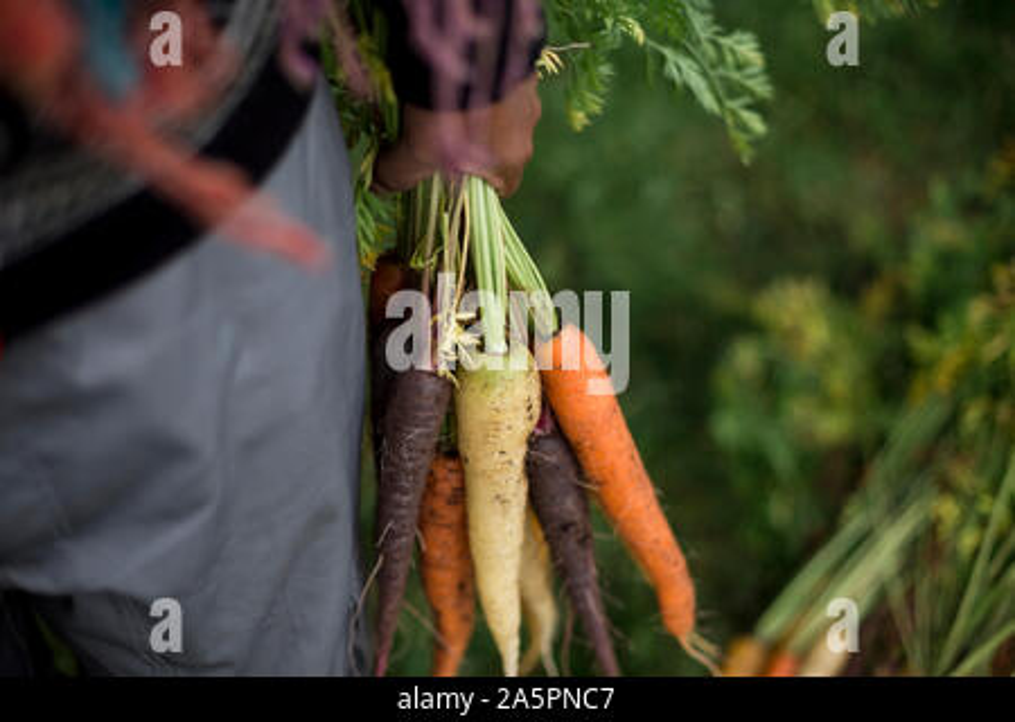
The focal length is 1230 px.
the purple carrot seen at 402,488 major axis length (millimeters) ... 170
max dimension of the orange carrot seen at 619,474 (millimeters) ... 212
the orange carrot seen at 619,474 → the purple carrot seen at 402,488 length (millimeters) ... 133
